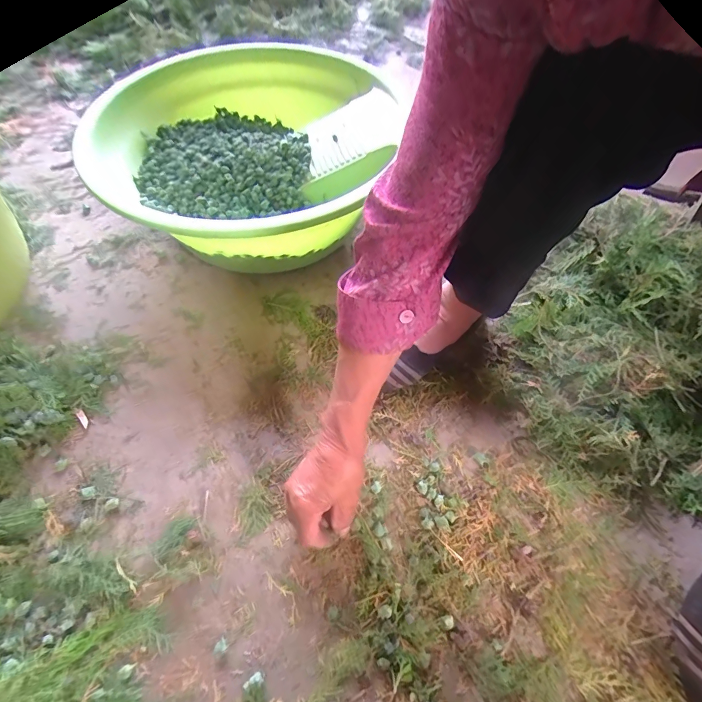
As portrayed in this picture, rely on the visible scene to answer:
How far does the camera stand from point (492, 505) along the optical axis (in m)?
0.428

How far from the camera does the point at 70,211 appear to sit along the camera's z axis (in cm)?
70.2

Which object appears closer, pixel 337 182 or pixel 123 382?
pixel 123 382

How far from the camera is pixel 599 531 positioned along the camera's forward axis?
413 millimetres

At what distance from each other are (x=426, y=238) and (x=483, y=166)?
0.062 m

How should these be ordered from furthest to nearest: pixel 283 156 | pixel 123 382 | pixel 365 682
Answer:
1. pixel 283 156
2. pixel 123 382
3. pixel 365 682

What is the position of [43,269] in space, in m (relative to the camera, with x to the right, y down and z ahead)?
(-0.493, -0.131, 0.610)

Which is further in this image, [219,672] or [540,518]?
[540,518]

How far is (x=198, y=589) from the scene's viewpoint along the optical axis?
0.382 meters

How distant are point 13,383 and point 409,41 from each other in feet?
4.084

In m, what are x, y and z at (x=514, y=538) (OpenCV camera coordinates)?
(0.176, 0.202, 0.409)

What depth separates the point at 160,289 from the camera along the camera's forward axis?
589mm

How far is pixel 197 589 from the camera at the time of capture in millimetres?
382

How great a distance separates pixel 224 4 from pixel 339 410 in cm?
119.1

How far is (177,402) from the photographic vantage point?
49.2 centimetres

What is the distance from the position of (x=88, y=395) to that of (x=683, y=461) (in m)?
0.731

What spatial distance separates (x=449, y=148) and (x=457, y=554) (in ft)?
1.233

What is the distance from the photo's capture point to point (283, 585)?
386mm

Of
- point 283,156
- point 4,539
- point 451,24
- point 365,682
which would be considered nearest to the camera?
point 451,24

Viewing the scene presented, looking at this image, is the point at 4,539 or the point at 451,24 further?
the point at 4,539

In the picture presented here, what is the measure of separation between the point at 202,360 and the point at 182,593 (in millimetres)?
276

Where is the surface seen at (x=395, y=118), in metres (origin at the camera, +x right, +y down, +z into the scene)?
(0.074, -0.388, 0.634)

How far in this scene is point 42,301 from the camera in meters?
0.577
